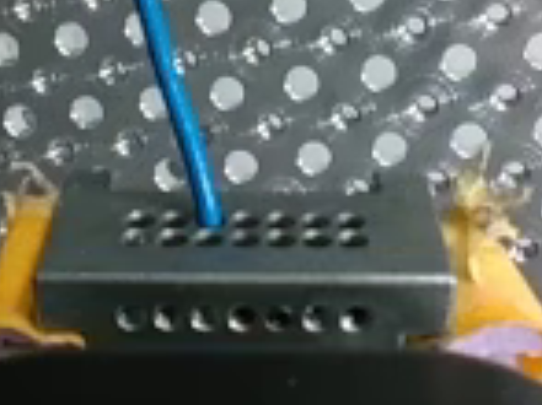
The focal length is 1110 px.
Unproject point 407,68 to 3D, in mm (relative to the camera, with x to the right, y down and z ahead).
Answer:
(38, -37, 308)

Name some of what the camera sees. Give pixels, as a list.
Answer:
- grey connector (237, 266)

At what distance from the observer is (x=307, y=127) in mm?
317

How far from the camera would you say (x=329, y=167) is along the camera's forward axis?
321mm

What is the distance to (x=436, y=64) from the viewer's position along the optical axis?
30.6 centimetres

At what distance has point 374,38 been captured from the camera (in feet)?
1.007

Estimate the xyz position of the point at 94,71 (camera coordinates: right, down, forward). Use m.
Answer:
(-0.049, -0.036, 0.306)

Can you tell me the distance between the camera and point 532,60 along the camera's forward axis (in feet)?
0.985

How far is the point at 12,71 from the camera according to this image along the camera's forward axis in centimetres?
30.5

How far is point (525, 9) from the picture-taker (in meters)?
0.296

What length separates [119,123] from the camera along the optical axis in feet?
1.020
